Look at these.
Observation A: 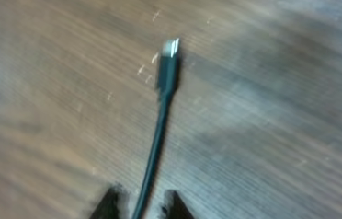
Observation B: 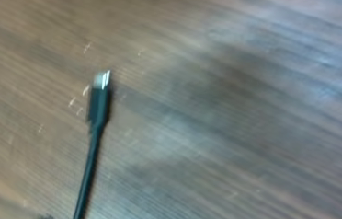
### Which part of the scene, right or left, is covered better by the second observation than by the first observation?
right

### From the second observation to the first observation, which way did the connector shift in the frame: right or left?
right

